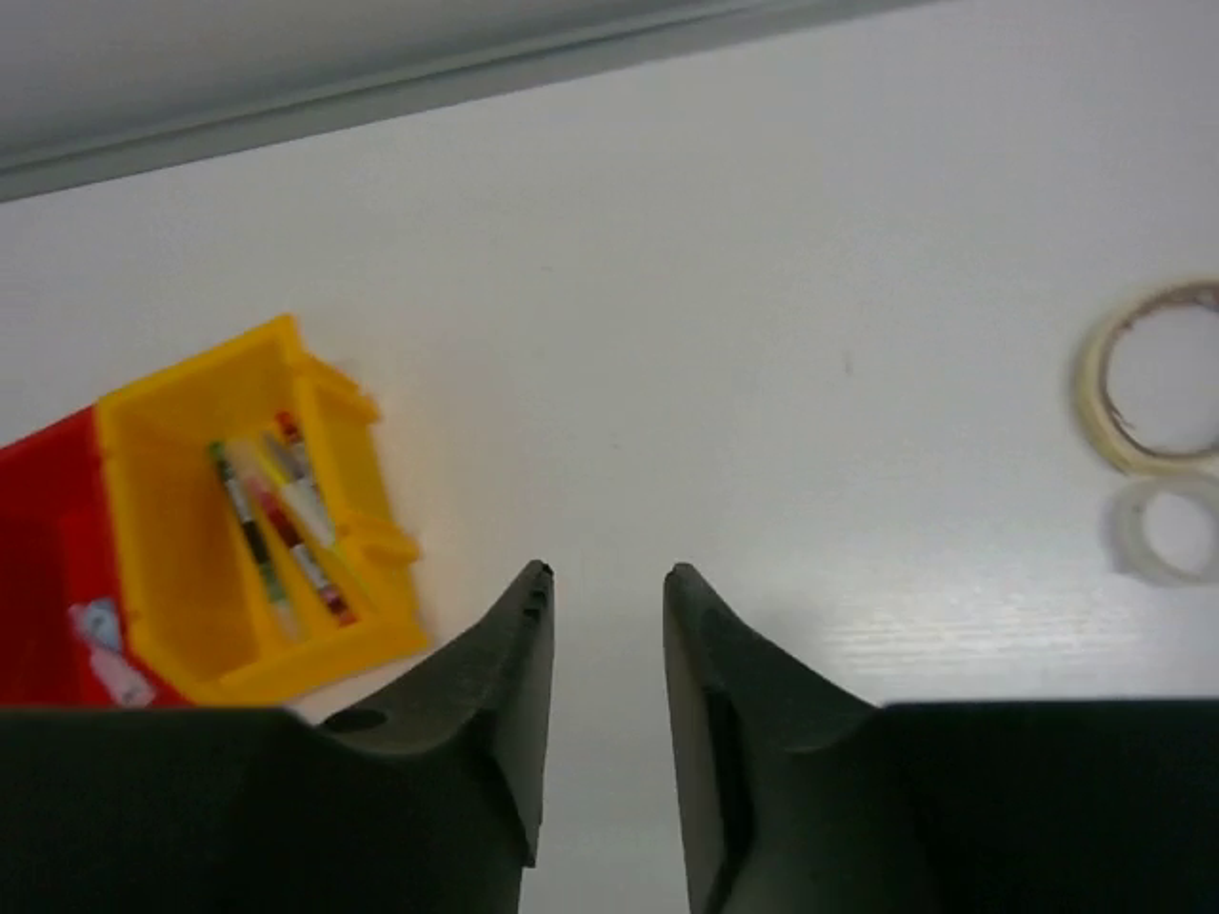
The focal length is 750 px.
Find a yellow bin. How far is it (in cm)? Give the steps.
Pixel: (181, 574)
Opposite edges: (203, 354), (302, 694)
Apparent size = sqrt((302 - 203)^2 + (694 - 354)^2) = 354 px
Physical size: about 18.4 cm
Depth = focal length * physical size / apparent size = 750 * 18.4 / 354 = 39.0 cm
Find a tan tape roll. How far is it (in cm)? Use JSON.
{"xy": [1153, 374], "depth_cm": 35.9}
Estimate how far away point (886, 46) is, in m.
0.430
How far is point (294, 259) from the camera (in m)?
0.482
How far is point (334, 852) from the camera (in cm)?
4.2
